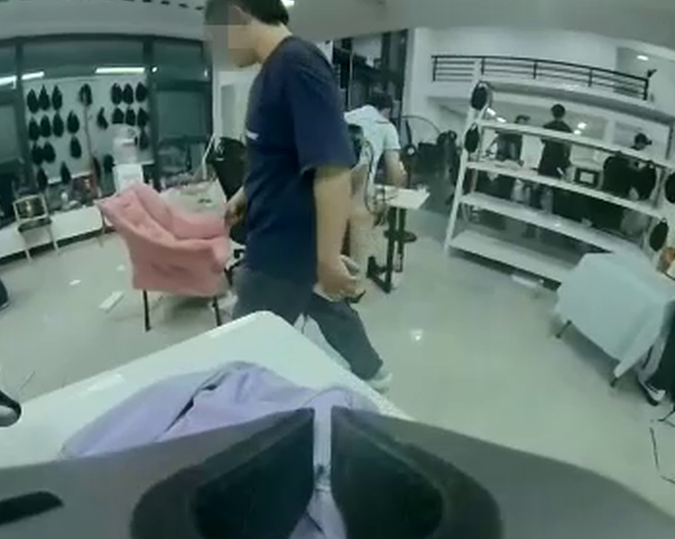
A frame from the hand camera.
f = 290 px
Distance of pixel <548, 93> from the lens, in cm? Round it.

216 cm

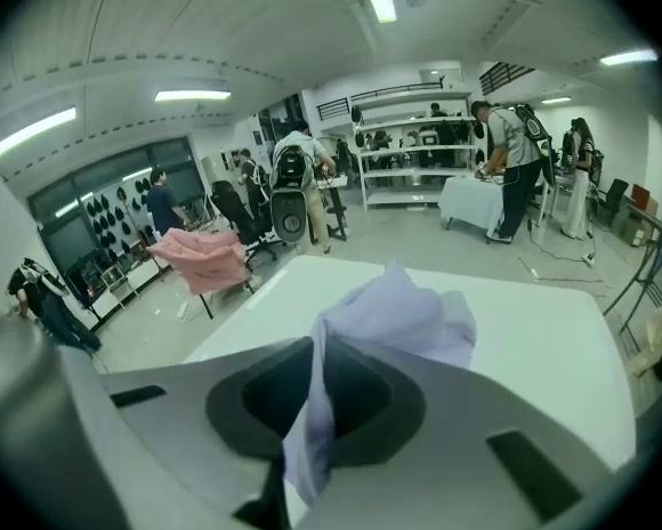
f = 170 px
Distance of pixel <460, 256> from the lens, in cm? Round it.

155 cm

